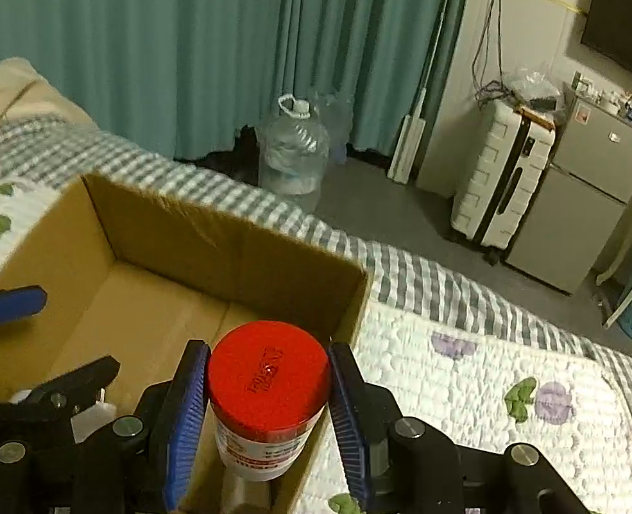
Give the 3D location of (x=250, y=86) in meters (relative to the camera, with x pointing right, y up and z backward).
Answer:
(-0.322, 0.880, -1.899)

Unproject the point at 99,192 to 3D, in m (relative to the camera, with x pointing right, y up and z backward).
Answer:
(-0.158, 0.048, -0.258)

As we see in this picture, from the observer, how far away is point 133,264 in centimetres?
32.6

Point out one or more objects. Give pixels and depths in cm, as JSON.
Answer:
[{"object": "white cylindrical canister", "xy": [265, 418], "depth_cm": 9.6}, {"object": "flowered quilt", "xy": [493, 396], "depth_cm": 30.7}, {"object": "open cardboard box", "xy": [166, 216], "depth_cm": 26.1}]

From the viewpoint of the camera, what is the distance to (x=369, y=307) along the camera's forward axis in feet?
1.16

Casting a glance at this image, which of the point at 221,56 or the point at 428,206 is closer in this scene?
the point at 221,56

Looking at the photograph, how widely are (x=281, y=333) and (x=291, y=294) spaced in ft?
0.57

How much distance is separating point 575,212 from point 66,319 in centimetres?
167.1

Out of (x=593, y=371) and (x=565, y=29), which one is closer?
(x=593, y=371)

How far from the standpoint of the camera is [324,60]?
6.289 ft

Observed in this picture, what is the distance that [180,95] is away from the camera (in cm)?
149.6

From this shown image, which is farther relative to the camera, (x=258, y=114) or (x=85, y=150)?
(x=258, y=114)

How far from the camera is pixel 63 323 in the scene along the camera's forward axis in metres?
0.27

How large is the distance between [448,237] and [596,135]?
81.5cm

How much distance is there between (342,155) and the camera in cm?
204.1

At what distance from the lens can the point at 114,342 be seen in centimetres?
28.9

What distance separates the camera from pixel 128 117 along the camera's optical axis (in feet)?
4.13

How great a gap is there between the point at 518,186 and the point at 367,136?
91.9cm
